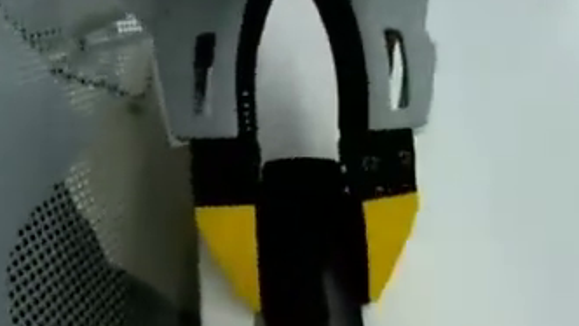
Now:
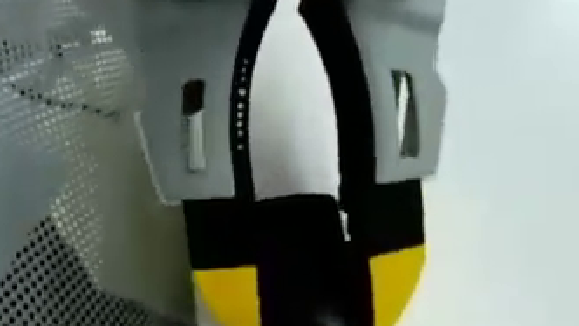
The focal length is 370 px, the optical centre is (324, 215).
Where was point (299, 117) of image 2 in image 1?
[308, 91]
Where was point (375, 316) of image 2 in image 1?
[370, 268]
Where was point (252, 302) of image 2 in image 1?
[250, 244]
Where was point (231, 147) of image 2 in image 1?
[236, 92]
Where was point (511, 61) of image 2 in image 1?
[523, 52]
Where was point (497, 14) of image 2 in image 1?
[512, 8]
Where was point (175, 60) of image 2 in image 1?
[189, 16]
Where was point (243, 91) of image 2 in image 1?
[249, 47]
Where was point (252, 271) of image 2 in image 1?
[250, 210]
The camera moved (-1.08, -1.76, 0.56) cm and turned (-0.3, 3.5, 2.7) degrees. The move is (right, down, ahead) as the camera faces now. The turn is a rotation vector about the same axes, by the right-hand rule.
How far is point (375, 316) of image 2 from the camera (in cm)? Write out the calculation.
In image 1: (370, 268)
Lens distortion: small
Without the rotation = (370, 268) rotated by (0.3, -3.5, -2.7) degrees = (350, 264)
Disparity in y = 264 - 316 = -52 px
Pixels from centre = 264 - 215 = 49 px
Depth = (focal length · move down - pixels from centre · move ahead) / disparity = (370 · (-1.76) - 49 · 0.56) / (-52) = (-651.2 - 27.44) / (-52) = -678.64 / (-52) = 13.1 cm
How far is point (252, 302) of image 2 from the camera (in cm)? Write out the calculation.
In image 1: (250, 244)
Lens distortion: small
Without the rotation = (250, 244) rotated by (0.3, -3.5, -2.7) degrees = (228, 246)
Disparity in y = 246 - 302 = -56 px
Pixels from centre = 246 - 215 = 31 px
Depth = (focal length · move down - pixels from centre · move ahead) / disparity = (370 · (-1.76) - 31 · 0.56) / (-56) = (-651.2 - 17.36) / (-56) = -668.56 / (-56) = 11.9 cm
